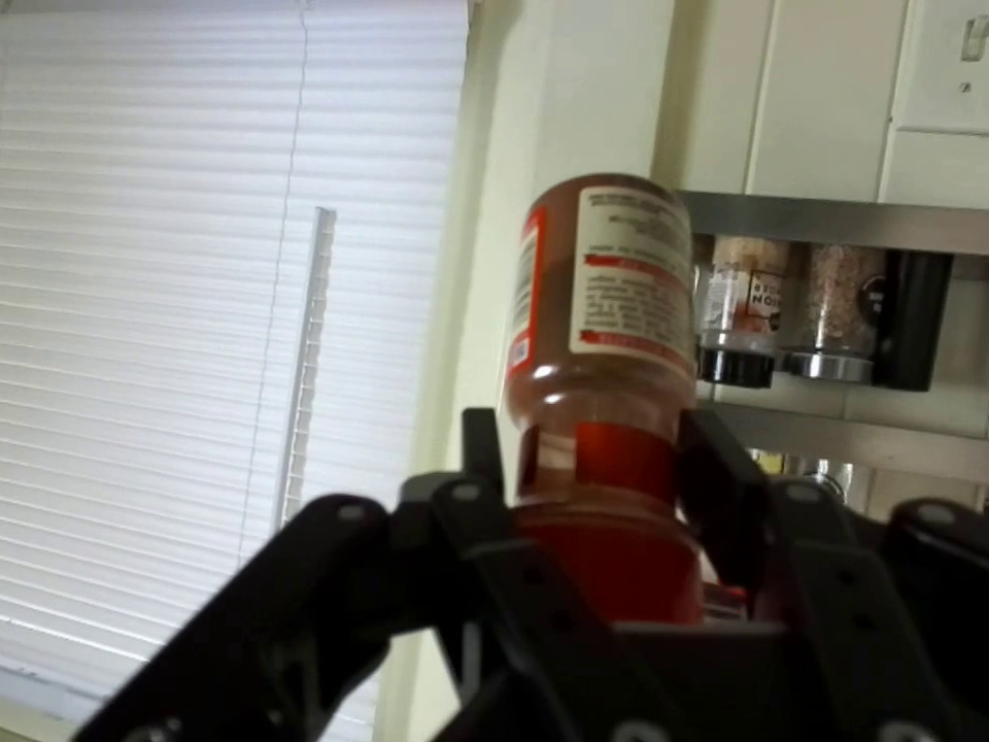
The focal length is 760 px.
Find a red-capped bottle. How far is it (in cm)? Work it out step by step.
Pixel: (605, 380)
Endpoints: (505, 402), (693, 397)
Apparent size = √((693 − 505)² + (402 − 397)²) = 188 px
True size ≈ 4.1 cm
Distance from the camera = focal length × true size / apparent size = 760 × 4.1 / 188 = 16.6 cm
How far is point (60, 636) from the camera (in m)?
0.793
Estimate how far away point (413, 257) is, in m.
0.680
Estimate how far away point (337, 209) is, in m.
0.709
